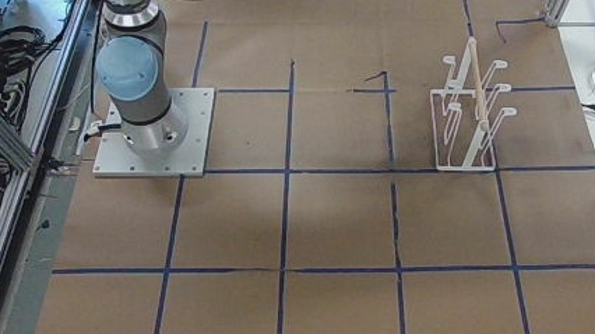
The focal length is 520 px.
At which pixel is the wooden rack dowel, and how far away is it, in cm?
(482, 125), 103.1 cm
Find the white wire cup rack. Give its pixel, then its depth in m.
(464, 129), 1.223 m
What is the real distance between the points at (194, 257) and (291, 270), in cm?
20.6
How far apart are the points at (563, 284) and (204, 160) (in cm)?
81.8
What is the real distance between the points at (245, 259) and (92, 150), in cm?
46.8
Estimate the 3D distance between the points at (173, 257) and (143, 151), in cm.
27.7
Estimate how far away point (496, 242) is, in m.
1.087
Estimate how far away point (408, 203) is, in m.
1.137
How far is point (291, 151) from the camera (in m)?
1.205
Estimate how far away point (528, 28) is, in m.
1.397
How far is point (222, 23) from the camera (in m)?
1.416
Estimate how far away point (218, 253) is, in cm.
108.3
